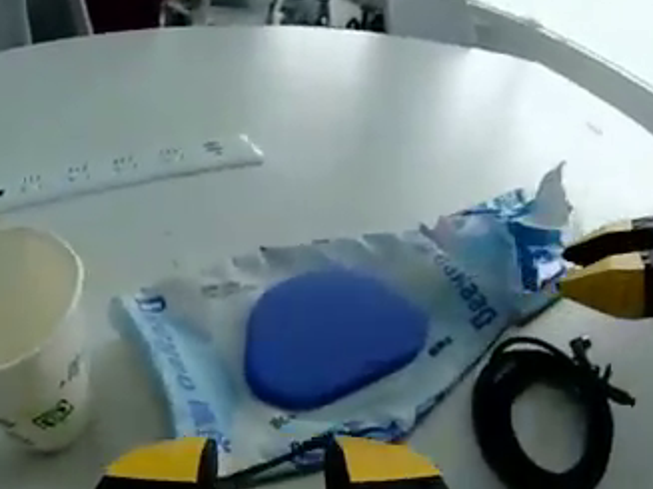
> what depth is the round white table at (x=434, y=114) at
About 52.5 centimeters.
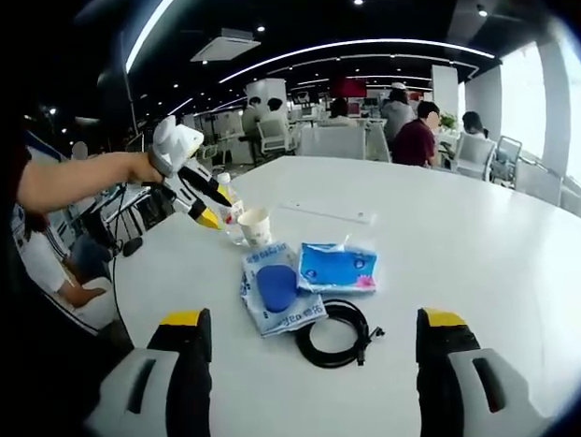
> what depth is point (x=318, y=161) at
About 109.4 centimeters.
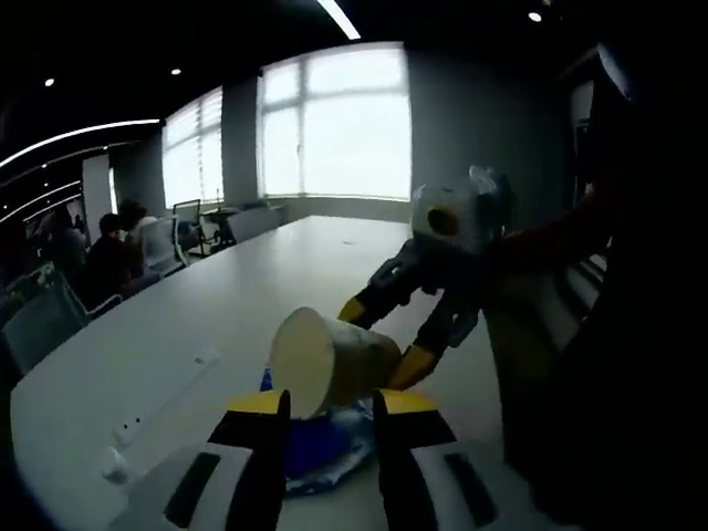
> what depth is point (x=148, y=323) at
About 55.9 centimeters.
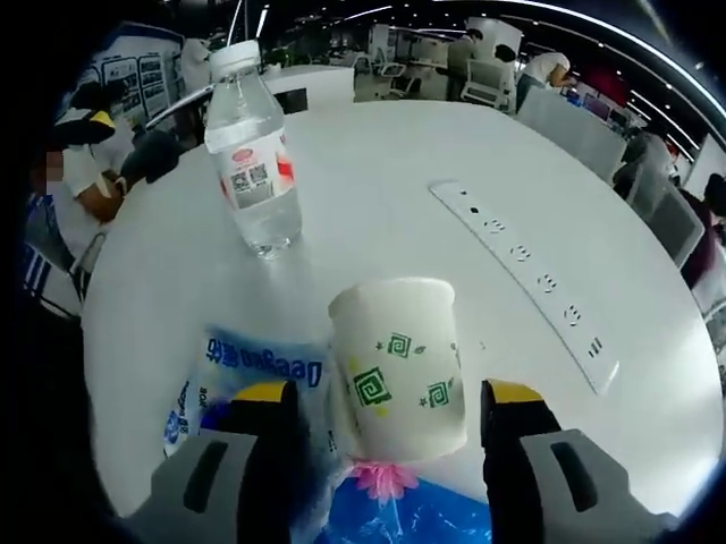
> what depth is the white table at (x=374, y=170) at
About 33.2 centimeters.
